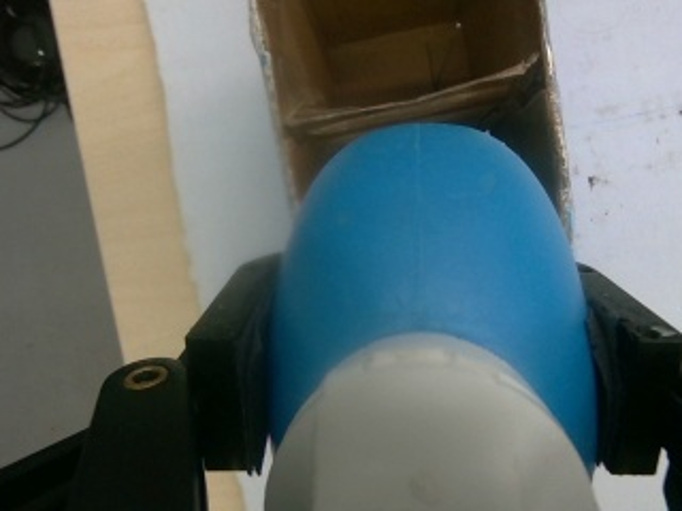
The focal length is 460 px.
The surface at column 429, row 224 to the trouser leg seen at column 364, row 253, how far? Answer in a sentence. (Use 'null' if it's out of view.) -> null
Give a pixel on a blue bottle, and its distance along the optical axis in millimeters. (Use 'null' if it's out of view.) -> column 431, row 265, 74 millimetres
